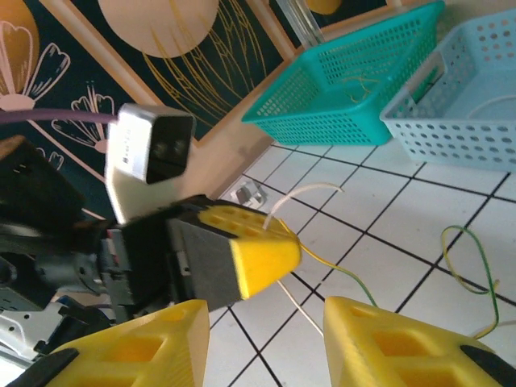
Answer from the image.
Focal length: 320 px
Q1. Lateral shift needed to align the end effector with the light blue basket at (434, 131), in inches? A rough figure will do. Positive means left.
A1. -8

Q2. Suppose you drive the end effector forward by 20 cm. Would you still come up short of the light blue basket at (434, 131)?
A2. Yes

